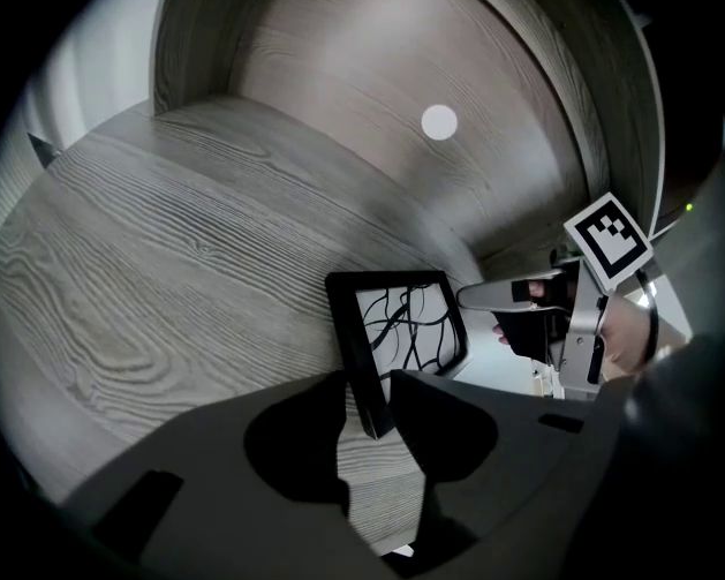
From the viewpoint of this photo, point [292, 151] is 5.9 inches away.
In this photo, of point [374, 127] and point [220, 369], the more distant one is point [374, 127].
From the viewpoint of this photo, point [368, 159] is 8.9 inches away.
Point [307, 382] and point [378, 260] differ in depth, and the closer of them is point [307, 382].
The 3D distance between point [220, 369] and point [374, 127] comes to 11.8 inches.
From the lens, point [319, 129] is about 7.5 inches away.
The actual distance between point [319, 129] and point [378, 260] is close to 8.5 inches.
